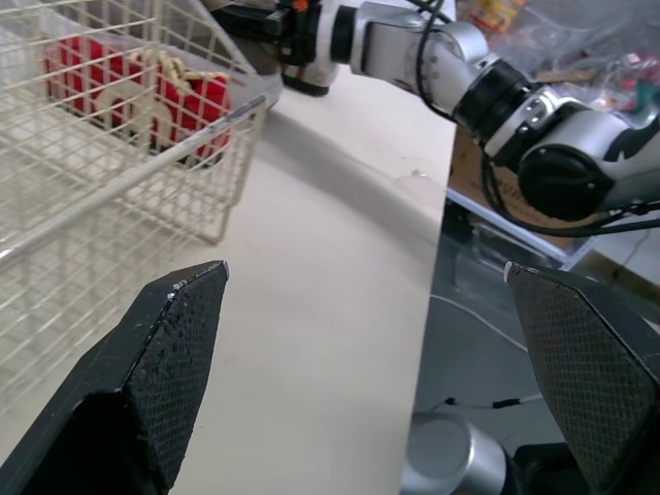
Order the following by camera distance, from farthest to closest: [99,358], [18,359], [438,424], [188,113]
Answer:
[438,424] > [188,113] > [18,359] > [99,358]

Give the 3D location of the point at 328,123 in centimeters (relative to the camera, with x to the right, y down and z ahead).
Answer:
(-0.3, -14.3, 46.7)

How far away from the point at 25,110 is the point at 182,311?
0.985 feet

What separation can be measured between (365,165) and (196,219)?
0.21 meters

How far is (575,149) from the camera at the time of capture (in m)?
0.28

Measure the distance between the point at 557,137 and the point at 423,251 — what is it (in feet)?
0.44

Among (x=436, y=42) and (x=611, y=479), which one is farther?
(x=436, y=42)

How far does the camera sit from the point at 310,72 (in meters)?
0.48

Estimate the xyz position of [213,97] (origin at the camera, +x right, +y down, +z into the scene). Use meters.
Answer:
(-0.085, -0.110, 0.295)

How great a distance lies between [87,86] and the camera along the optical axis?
27.0 centimetres

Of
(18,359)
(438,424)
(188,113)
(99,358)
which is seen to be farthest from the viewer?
(438,424)

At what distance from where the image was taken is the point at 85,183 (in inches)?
10.44

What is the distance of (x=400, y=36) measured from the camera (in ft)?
1.11

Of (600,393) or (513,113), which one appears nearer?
(600,393)

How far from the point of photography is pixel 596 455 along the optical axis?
0.227ft

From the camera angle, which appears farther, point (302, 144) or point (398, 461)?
point (302, 144)

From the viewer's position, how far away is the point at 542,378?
0.285 feet

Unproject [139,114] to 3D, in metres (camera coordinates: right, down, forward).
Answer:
(-0.135, -0.094, 0.286)

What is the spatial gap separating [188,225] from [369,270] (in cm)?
13.6

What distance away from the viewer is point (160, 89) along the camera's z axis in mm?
281

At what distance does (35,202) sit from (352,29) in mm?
277

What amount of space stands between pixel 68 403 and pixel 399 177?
1.348 feet

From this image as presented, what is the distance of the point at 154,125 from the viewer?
0.29 meters
